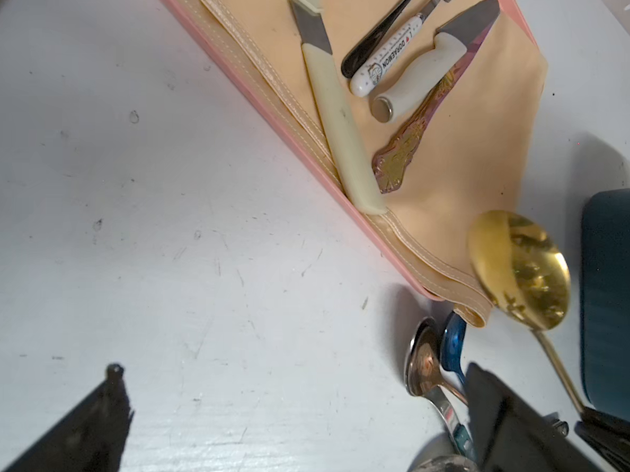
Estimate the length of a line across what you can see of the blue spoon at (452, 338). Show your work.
Actual span ~ 4.0 cm
Edge pixels: (452, 371), (453, 311)
Span in pixels = sqrt((453 - 452)**2 + (371 - 311)**2) = 60 px
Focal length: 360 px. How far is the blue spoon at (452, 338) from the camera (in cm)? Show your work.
Depth = focal length * actual span / span in pixels = 360 * 4.0 / 60 = 24.0 cm
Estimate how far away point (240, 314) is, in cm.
18.6
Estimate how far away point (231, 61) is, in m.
0.186
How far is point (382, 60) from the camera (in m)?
0.230
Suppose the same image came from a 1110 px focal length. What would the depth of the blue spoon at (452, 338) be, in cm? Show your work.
Depth = focal length * actual span / span in pixels = 1110 * 4.0 / 60 = 74.0 cm
